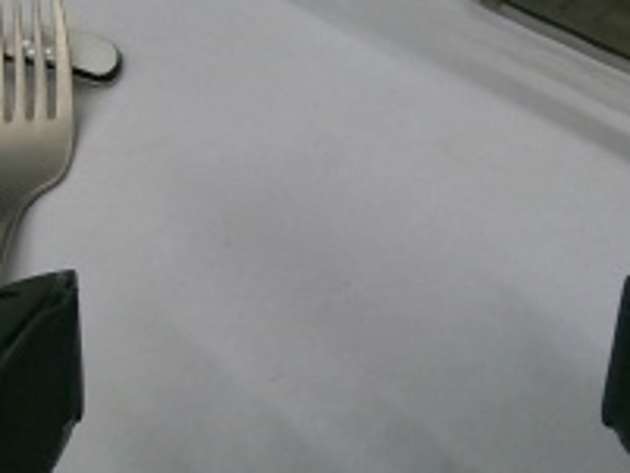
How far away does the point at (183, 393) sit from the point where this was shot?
13.2 centimetres
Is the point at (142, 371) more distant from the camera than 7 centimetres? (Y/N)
Y
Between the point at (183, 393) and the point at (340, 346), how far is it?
3.3 centimetres
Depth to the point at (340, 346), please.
13.9 centimetres
